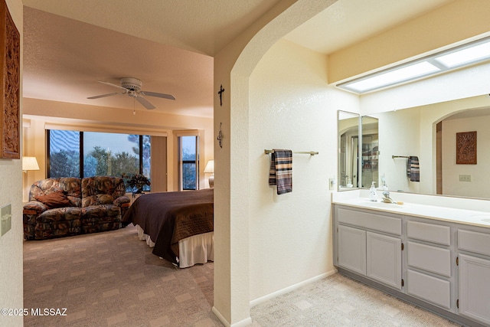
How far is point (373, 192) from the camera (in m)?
2.92
